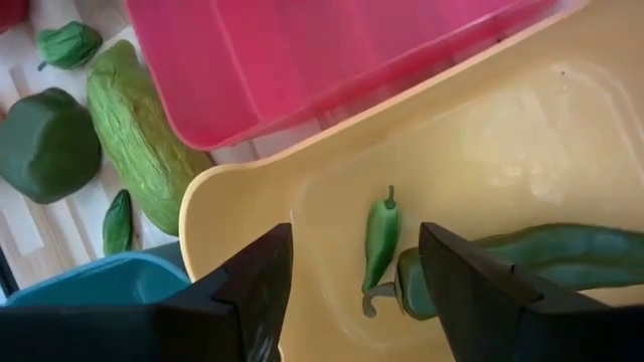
checking depth order, the surface at (255, 18) or the surface at (602, 152) nearer the camera? Answer in a sentence.
The surface at (602, 152) is nearer.
Find the depth of the yellow bin at (523, 120). [centimetres] Tell me briefly.
Around 15.5 cm.
Estimate the distance from the camera to the surface at (242, 269). [centimetres] Answer in a sentence.
It's about 7.1 cm away.
Is the surface at (223, 97) in front of the surface at (287, 157), as seen from the camera?
Nope
distance from camera to the surface at (125, 59)? [centimetres] Answer in a sentence.
I'd estimate 19.4 cm.
Is the surface at (140, 201) less than 50 cm from the camera?
Yep
If you stretched a string from the yellow bin at (523, 120) straight to the surface at (287, 157), how long would it be? [centimetres] Answer in a sentence.
It's about 11.4 cm.
